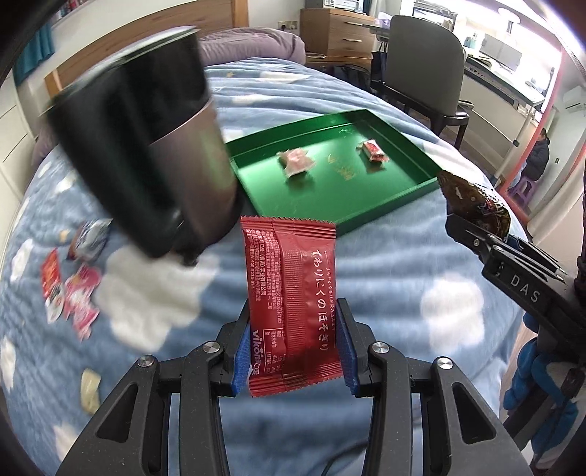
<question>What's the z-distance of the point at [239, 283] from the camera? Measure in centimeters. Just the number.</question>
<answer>21.9</answer>
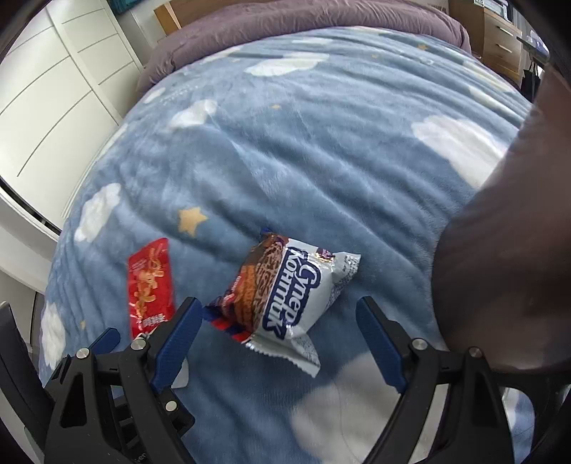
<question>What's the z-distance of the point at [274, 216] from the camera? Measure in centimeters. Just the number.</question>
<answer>17.4</answer>
